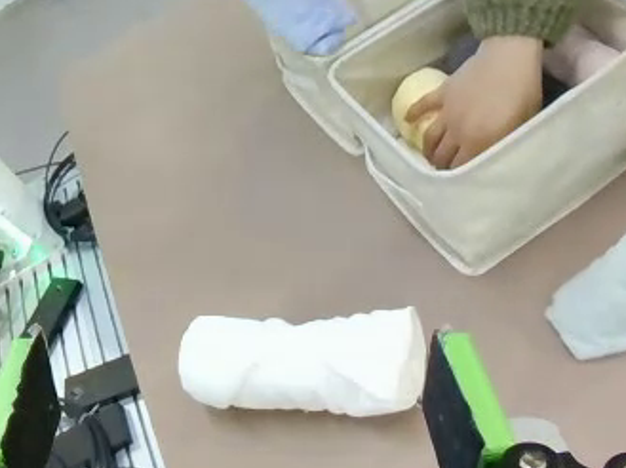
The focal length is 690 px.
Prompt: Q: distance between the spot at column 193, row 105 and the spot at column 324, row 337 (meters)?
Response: About 0.54 meters, straight-line.

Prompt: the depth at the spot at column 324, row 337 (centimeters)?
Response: I'd estimate 56 centimeters.

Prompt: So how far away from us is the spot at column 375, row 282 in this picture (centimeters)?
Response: Roughly 68 centimeters.

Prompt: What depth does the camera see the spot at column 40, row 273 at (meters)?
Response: Approximately 1.09 meters.

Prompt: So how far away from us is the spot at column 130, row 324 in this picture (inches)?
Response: Around 30 inches.

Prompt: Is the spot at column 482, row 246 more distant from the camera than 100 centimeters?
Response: No.

